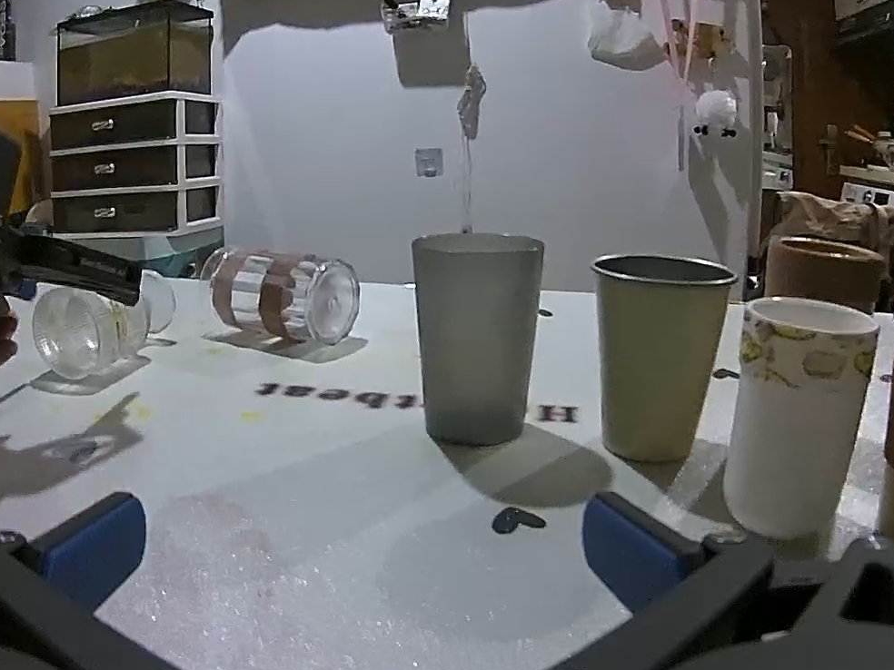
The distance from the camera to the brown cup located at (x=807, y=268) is 12 inches.
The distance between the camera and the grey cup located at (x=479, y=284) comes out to 14 inches.
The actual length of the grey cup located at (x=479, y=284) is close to 5 inches.
